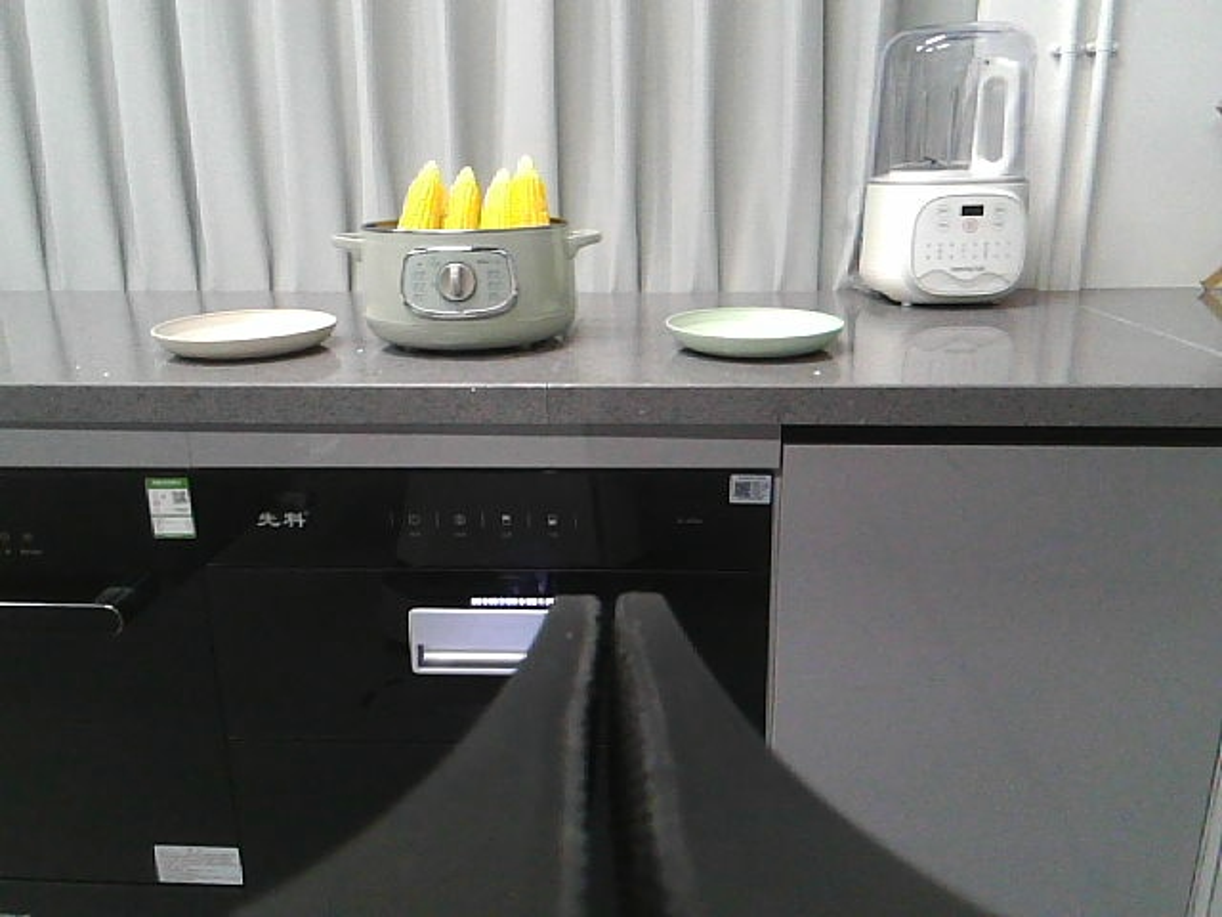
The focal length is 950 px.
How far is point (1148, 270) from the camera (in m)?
1.482
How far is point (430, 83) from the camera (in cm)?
145.7
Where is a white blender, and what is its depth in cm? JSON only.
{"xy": [948, 174], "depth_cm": 128.8}
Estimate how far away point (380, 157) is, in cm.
148.0
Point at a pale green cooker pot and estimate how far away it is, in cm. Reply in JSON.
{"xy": [461, 287], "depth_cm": 98.5}
